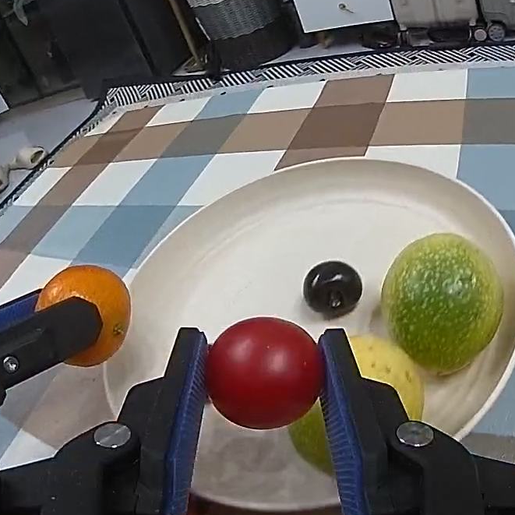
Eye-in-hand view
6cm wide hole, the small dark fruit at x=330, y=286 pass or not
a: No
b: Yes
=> b
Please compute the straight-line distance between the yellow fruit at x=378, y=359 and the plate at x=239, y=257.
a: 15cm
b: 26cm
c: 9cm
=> a
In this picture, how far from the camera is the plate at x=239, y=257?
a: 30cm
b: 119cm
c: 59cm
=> a
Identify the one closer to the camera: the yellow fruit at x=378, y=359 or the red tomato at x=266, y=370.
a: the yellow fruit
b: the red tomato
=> b
